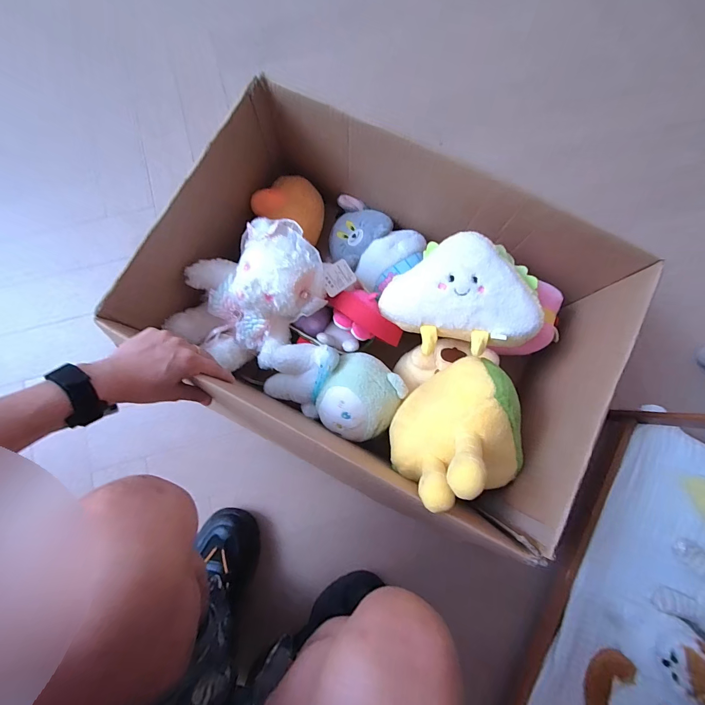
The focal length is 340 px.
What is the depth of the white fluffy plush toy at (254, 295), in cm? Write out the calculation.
Opposite edges: (164, 328), (301, 229)
Physical size ≈ 25.5 cm
Size in the image = √((301 − 164)² + (328 − 229)²) = 169 px
Distance from the camera = focal length × physical size ÷ size in the image = 340 × 25.5 ÷ 169 = 51.3 cm
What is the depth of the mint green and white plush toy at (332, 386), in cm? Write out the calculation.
Opposite edges: (265, 344), (392, 417)
Physical size ≈ 23.2 cm
Size in the image = √((392 − 265)² + (417 − 344)²) = 146 px
Distance from the camera = focal length × physical size ÷ size in the image = 340 × 23.2 ÷ 146 = 54.0 cm
